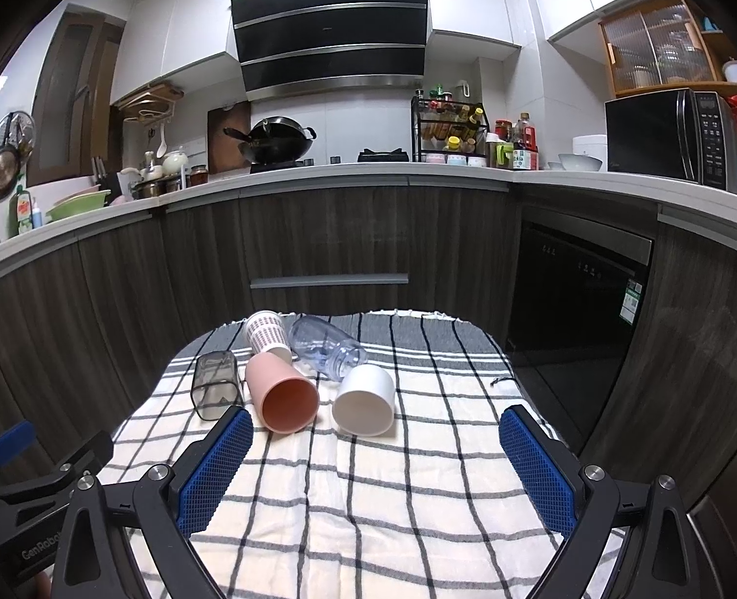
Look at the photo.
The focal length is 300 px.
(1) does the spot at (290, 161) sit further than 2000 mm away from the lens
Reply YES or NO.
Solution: NO
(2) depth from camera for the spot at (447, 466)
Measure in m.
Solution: around 0.27 m
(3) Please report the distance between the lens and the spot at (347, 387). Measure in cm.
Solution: around 31 cm
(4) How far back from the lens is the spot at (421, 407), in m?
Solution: around 0.36 m
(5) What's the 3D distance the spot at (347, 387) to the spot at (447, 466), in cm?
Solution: around 14 cm
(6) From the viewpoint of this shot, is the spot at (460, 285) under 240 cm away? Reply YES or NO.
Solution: YES
